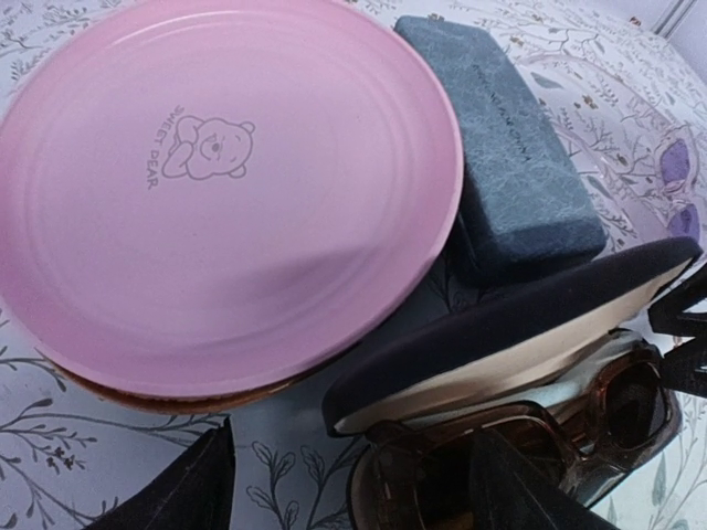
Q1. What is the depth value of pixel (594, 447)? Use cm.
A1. Maybe 9.8 cm.

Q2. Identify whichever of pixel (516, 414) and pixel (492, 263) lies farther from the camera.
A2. Pixel (492, 263).

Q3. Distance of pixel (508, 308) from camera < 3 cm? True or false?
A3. false

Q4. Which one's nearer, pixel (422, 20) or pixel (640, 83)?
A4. Pixel (422, 20) is nearer the lens.

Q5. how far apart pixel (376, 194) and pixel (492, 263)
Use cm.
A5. Estimated: 5.2 cm.

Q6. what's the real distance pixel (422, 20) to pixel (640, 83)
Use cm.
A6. ~31.1 cm

